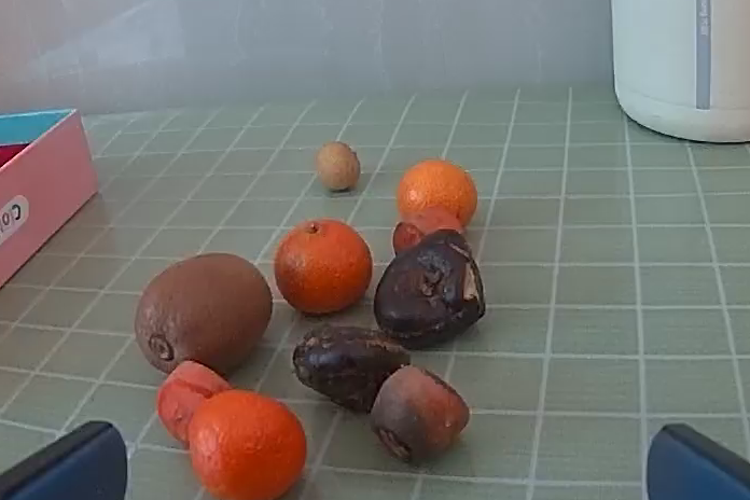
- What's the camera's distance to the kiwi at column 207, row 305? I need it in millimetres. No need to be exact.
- 301mm
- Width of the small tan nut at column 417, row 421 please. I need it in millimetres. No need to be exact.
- 30mm
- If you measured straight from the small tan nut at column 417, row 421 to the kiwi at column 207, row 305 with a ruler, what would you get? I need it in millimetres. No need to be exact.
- 99mm
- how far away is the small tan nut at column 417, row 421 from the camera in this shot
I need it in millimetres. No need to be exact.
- 252mm
